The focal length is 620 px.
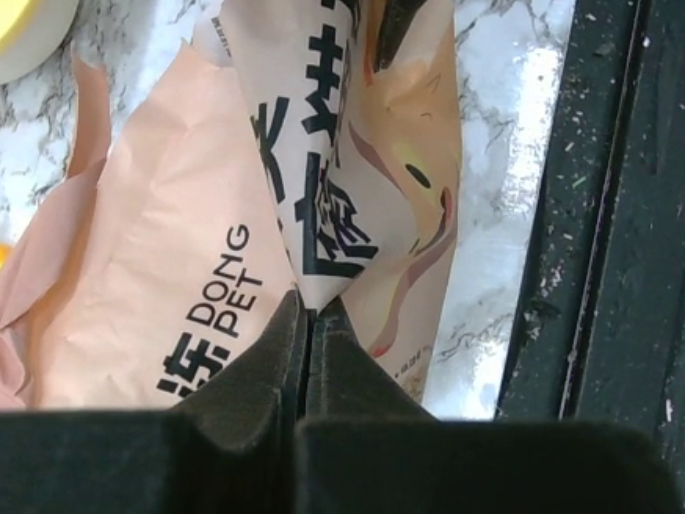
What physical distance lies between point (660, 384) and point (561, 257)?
0.076 meters

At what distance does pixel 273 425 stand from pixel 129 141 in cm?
12.9

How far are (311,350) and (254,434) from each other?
0.039 meters

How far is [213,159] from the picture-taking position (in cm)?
17.2

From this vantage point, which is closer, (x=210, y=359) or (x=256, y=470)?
(x=256, y=470)

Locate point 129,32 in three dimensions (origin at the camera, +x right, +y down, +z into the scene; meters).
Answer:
(-0.109, -0.115, 0.309)

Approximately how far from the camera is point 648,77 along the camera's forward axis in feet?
0.994

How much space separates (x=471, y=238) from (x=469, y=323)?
0.135 ft

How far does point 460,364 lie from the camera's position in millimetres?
298

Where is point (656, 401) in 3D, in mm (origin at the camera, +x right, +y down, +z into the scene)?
(151, 70, 296)

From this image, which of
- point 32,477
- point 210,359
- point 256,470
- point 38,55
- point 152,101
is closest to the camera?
point 32,477

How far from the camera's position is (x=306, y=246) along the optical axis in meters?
0.122

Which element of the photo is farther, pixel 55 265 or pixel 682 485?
pixel 682 485

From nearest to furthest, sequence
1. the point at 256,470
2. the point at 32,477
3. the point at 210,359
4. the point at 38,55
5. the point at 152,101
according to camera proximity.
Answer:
the point at 32,477 < the point at 256,470 < the point at 210,359 < the point at 152,101 < the point at 38,55

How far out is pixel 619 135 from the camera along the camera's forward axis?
304 mm

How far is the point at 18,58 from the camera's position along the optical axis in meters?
0.269

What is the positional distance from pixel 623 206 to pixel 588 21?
0.095 m

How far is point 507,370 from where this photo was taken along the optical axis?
302 millimetres

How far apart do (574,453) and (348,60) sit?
122 mm

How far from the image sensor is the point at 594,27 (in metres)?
0.304

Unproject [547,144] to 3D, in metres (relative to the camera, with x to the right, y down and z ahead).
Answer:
(0.102, -0.056, 0.301)

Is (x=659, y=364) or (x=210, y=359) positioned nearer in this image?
(x=210, y=359)

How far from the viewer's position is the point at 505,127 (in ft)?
0.990
